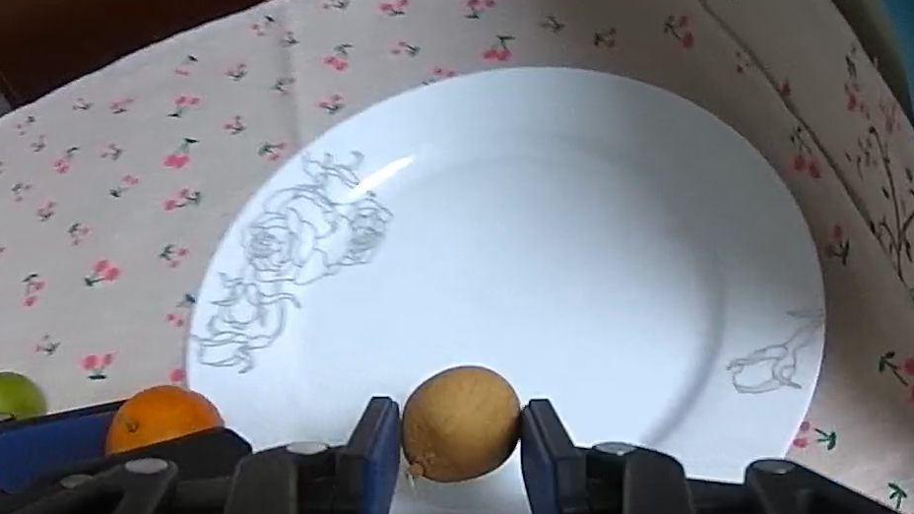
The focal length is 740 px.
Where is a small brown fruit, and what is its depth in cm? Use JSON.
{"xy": [463, 415], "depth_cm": 14.1}
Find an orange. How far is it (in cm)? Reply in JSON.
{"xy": [157, 415], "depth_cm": 16.5}
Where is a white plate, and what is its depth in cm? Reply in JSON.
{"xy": [577, 232], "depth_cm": 24.8}
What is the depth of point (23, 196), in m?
0.336
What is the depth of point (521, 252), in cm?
24.9
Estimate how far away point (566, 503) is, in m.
0.098
